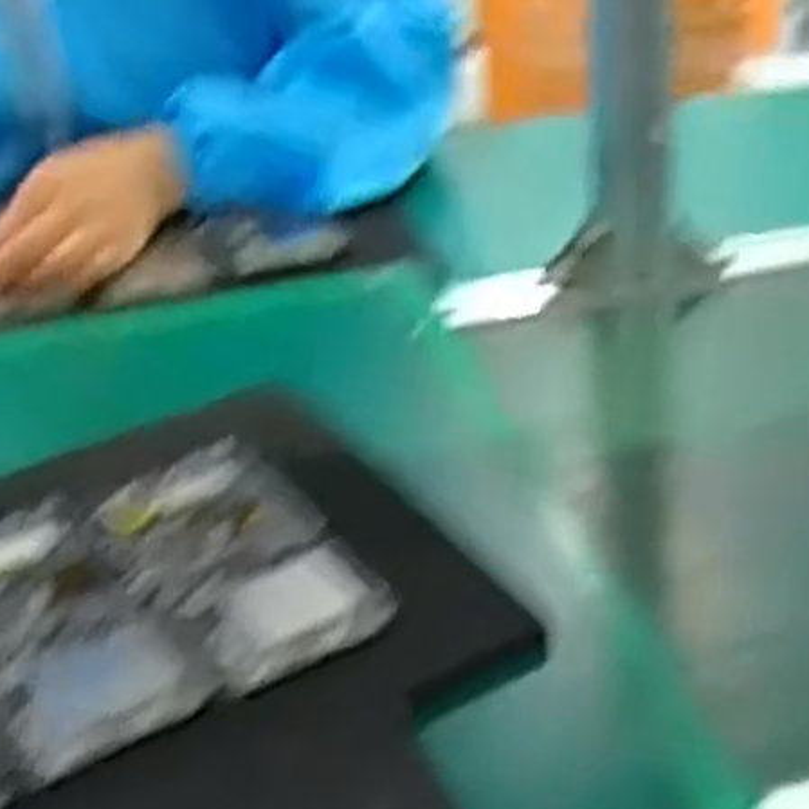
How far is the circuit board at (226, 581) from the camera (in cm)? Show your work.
Opposite edges: (150, 471), (323, 659)
Actual span ~ 10.5 cm
Span in pixels = sqrt((323 - 150)**2 + (659 - 471)**2) = 255 px
Focal length ~ 1420 px
Distance = focal length * actual span / span in pixels = 1420 * 10.5 / 255 = 58.5 cm
